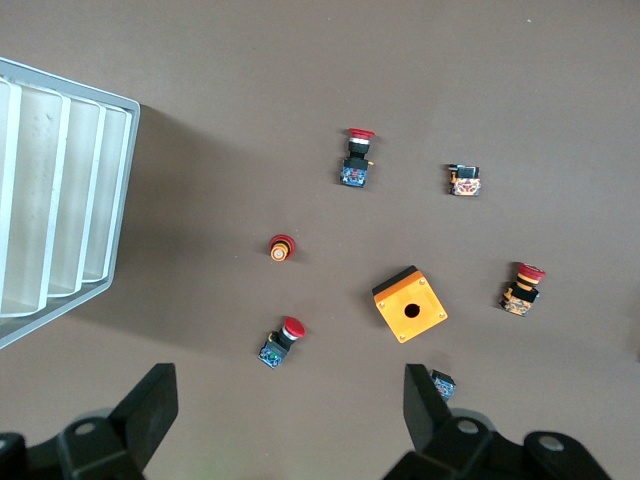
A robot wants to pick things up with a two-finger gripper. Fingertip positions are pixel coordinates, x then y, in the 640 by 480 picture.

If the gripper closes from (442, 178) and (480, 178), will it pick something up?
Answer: Yes

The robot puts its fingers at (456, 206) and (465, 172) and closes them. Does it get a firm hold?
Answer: No

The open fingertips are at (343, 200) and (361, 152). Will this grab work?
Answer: No

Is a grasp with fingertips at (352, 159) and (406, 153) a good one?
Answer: No

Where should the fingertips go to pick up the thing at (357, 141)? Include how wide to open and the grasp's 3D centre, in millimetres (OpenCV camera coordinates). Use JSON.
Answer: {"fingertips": [[338, 155], [373, 162]], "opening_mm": 52, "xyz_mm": [48, -123, 555]}

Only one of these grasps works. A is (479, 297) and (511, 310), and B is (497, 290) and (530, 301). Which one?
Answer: B

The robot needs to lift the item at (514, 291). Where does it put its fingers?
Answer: [[498, 280], [540, 294]]

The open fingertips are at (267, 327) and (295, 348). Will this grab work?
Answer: Yes

